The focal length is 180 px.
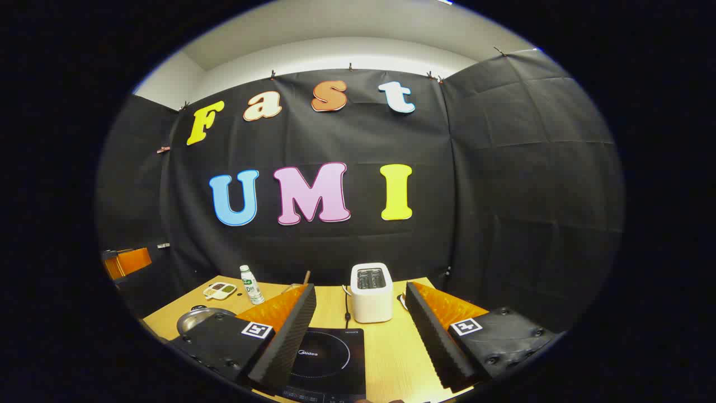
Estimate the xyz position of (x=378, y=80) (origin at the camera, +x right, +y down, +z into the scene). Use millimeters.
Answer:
(132, -968, 939)

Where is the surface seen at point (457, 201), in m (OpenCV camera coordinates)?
(0.601, -0.032, 0.978)

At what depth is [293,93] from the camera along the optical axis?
0.853 m

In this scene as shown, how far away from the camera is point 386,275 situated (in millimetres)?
560

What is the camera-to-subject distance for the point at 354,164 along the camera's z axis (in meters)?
0.920

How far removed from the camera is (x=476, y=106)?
743 mm

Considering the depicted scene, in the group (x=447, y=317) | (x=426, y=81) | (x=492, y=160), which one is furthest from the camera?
(x=426, y=81)

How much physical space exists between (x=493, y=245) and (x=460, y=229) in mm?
266

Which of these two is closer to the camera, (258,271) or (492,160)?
(492,160)

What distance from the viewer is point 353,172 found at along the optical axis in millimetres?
921

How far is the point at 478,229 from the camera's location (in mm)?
815

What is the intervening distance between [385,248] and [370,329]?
56.2cm

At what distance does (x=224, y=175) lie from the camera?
82.0cm

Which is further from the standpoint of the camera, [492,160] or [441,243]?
[441,243]

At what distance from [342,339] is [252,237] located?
785 mm

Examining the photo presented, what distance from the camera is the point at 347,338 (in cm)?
36.3

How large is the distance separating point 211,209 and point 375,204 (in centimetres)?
98.2

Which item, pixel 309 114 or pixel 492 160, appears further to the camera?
pixel 309 114

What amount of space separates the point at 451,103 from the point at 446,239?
106.4 centimetres

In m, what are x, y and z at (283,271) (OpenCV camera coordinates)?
(-0.436, 0.427, 0.910)

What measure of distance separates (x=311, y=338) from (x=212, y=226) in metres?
0.925

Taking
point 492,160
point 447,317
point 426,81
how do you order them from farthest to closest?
point 426,81
point 492,160
point 447,317

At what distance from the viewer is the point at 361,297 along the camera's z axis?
1.501 ft
